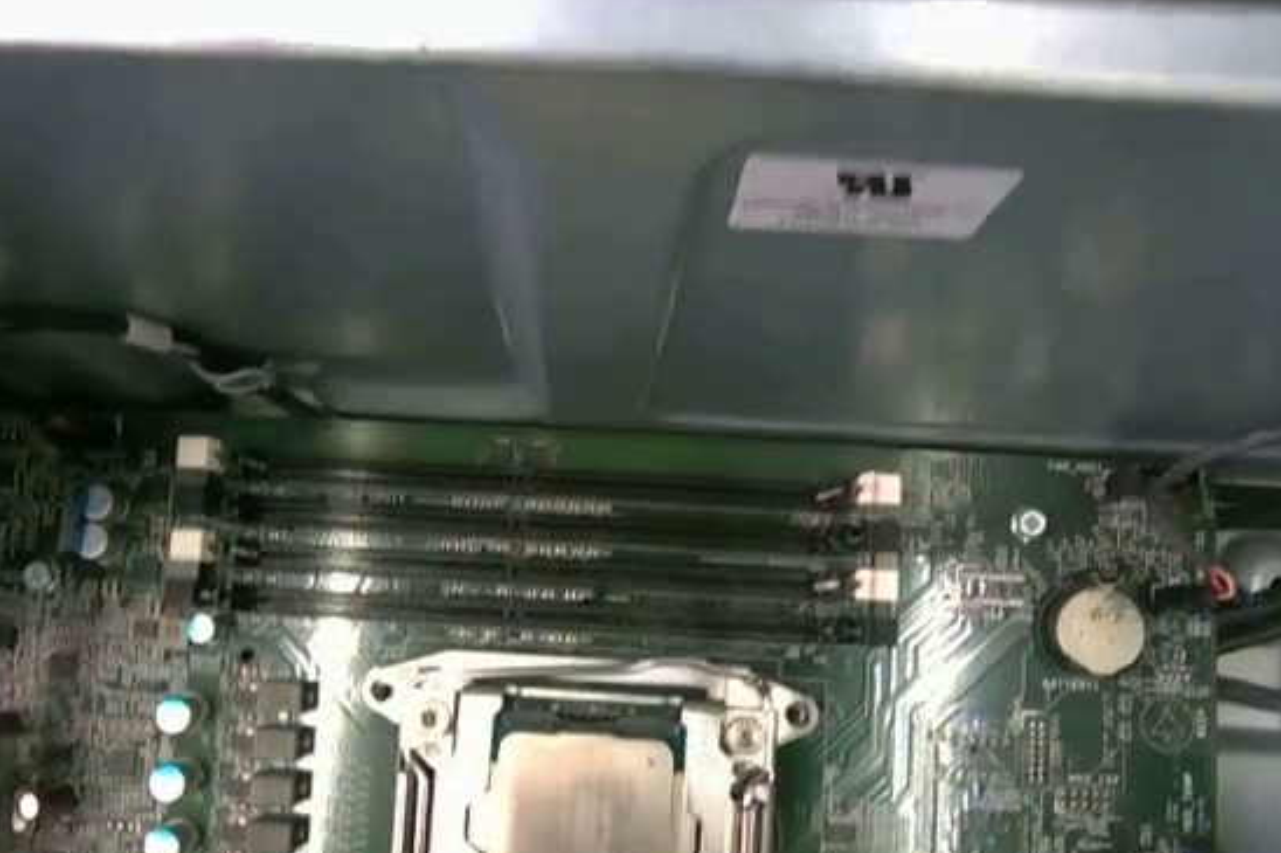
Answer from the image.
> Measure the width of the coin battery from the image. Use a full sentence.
A grasp on the coin battery requires a jaw opening of about 24 mm.
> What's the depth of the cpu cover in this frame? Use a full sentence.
The camera sees the cpu cover at a depth of 204 mm.
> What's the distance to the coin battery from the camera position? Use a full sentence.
Measured from the camera, the coin battery is 205 mm away.
